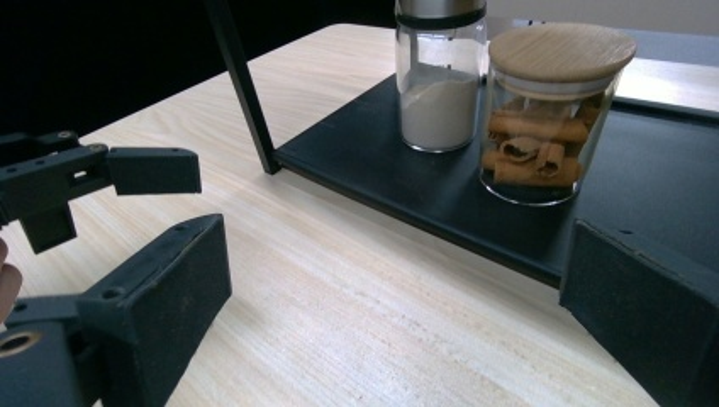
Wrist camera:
Input: the depth at pixel column 168, row 243 (metres)? Number only.
Output: 0.077
Input: Order pixel column 418, row 223 and pixel column 590, row 129 by distance to the camera: which is closest?
Output: pixel column 590, row 129
Input: Give the depth of pixel column 282, row 345 relative to the camera. (Unit: metres) Number only.
Output: 0.194
Input: what is distance of pixel column 584, row 65 to the camera
(Unit: metres) Number only.
Output: 0.185
Input: Is pixel column 543, row 341 more remote from the camera than pixel column 390, row 202?
Output: no
Input: Between pixel column 418, row 223 and pixel column 168, row 243, what's the distance (metres)? Number only.
Output: 0.188
